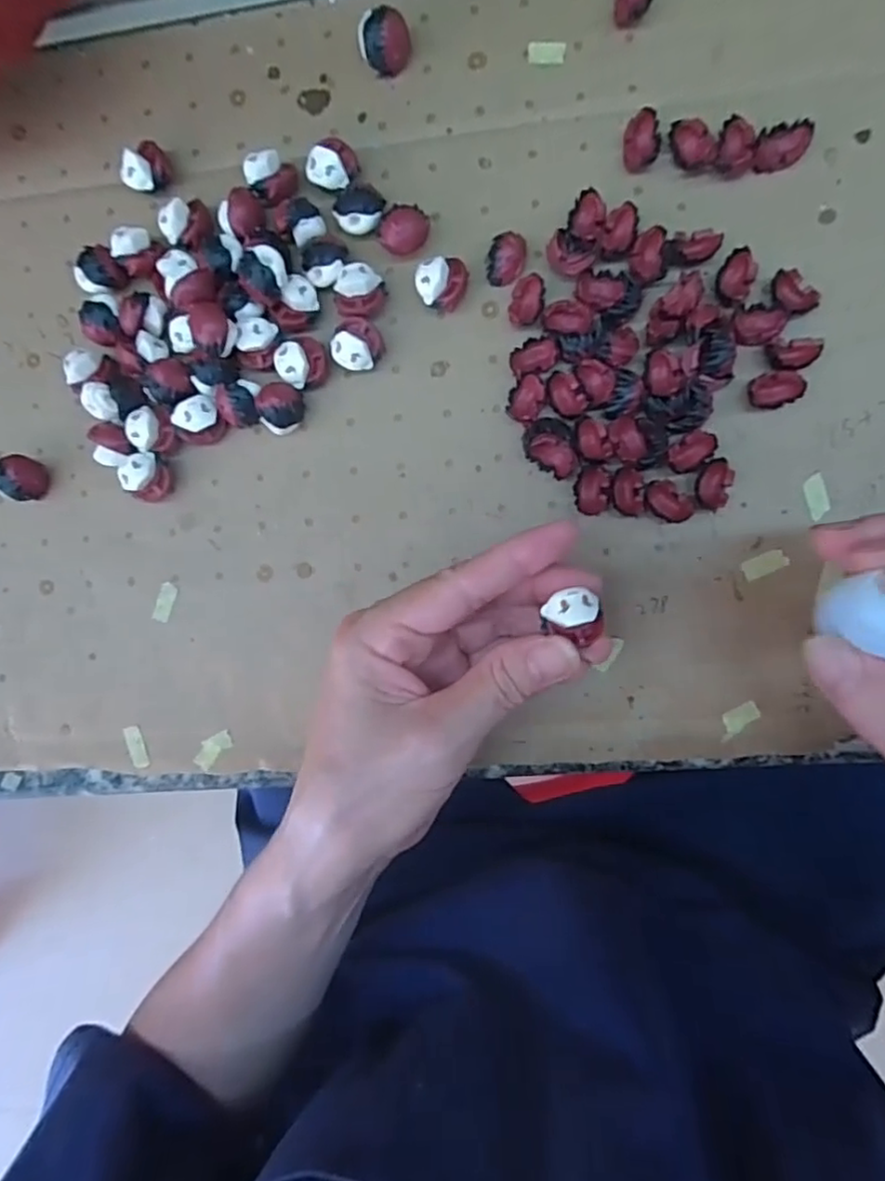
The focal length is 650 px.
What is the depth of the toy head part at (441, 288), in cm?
25.6
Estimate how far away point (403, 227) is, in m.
0.249
